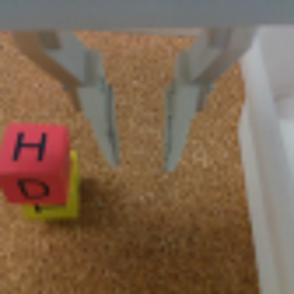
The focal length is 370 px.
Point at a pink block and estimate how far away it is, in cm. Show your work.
Location: (33, 159)
Edge pixels: (35, 127), (35, 201)
Span in pixels = 201 - 127 = 74 px
Physical span: about 4.2 cm
Distance = focal length * physical span / span in pixels = 370 * 4.2 / 74 = 21.0 cm
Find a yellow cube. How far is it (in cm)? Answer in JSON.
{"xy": [71, 211], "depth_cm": 24.8}
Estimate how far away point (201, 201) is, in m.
0.270
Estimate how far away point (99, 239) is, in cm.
24.7
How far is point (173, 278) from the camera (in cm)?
23.4
